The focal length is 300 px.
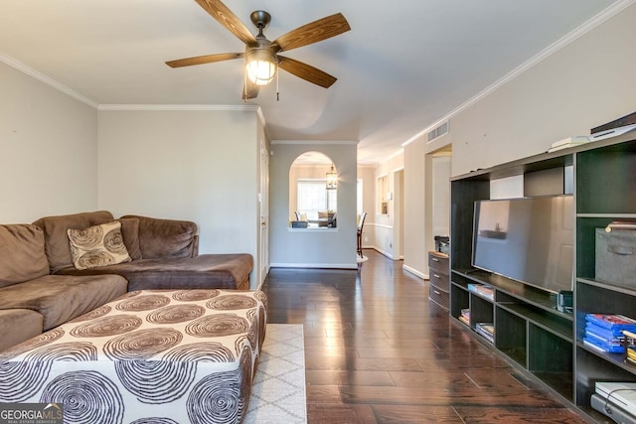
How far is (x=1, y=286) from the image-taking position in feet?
7.59

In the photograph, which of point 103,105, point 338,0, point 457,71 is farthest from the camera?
point 103,105

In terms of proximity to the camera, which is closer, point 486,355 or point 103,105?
point 486,355

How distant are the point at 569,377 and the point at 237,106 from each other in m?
4.13

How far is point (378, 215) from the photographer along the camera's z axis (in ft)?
27.7

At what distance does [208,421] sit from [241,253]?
2.64 meters

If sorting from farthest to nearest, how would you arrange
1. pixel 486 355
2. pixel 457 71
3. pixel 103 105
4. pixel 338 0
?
pixel 103 105 → pixel 457 71 → pixel 486 355 → pixel 338 0

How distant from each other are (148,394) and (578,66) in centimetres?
342

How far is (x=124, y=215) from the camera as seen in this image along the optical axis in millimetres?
3887

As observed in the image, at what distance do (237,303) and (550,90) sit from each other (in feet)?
9.88

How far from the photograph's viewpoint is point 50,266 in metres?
2.86

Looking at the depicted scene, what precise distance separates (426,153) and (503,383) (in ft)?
11.9

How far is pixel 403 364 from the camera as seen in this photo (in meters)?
2.21

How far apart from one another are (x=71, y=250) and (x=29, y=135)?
3.90 ft

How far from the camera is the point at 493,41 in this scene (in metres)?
2.36

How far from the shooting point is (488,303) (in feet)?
9.12

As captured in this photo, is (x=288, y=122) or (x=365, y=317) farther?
(x=288, y=122)

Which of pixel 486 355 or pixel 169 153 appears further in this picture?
pixel 169 153

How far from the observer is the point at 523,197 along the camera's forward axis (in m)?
2.54

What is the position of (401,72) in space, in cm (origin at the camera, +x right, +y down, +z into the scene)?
(80, -133, 288)

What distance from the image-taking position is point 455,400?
5.91ft

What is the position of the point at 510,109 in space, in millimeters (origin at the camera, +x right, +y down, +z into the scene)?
(1892, -1007, 2957)

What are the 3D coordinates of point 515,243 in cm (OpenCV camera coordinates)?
(156, 25, 238)
